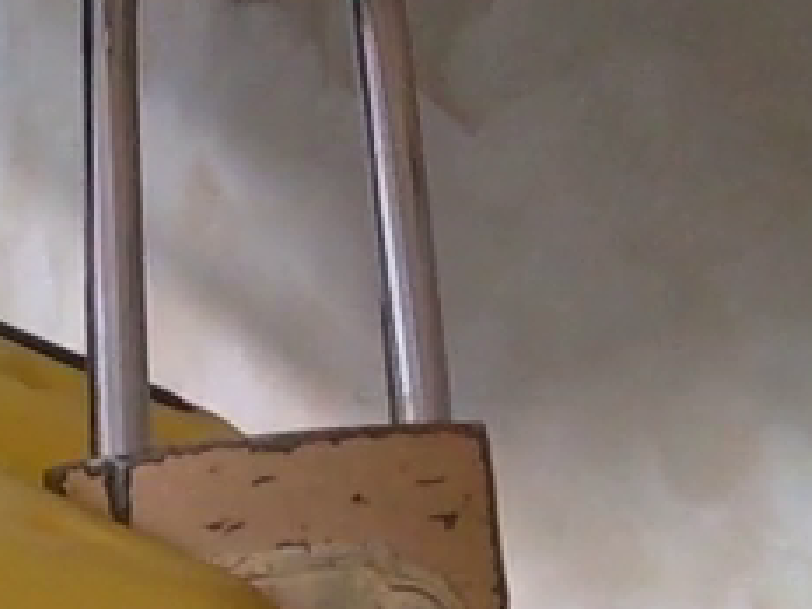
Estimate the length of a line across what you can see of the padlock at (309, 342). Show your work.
True span ≈ 2.4 cm
Edges: (90, 369), (437, 327)
Apparent span = √((437 − 90)² + (369 − 327)²) = 350 px
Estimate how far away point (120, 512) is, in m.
0.09
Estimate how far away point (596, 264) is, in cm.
15.4
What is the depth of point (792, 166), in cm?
13.3
